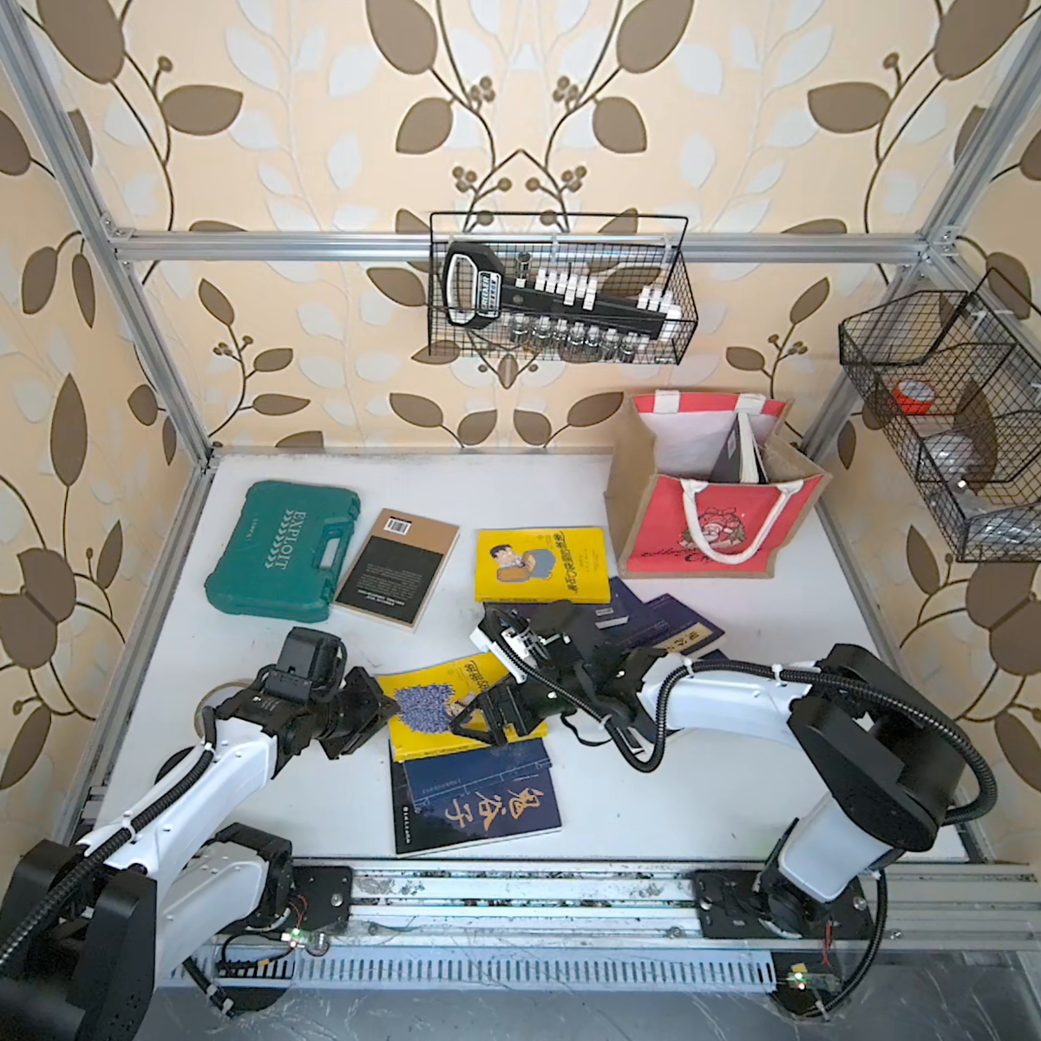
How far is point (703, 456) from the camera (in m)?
1.064
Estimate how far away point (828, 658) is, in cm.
51.1
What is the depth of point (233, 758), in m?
0.554
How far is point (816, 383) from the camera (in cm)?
112.6
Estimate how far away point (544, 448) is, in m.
1.254
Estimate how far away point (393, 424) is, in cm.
120.8
